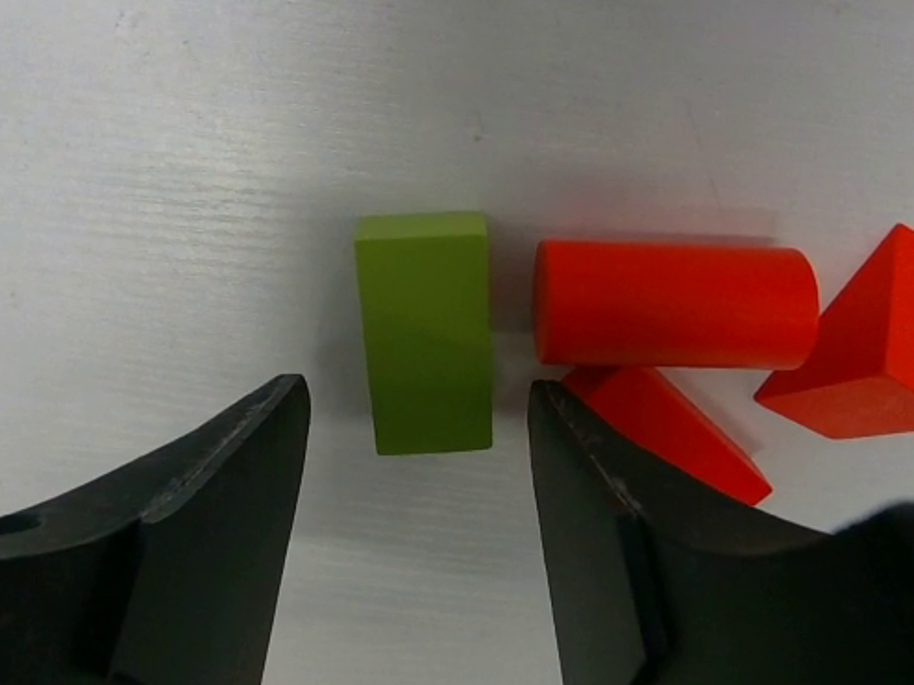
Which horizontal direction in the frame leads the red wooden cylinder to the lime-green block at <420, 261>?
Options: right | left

left

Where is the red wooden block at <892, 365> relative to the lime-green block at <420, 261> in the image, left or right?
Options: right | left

right

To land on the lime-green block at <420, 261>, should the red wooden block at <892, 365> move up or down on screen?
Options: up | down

up

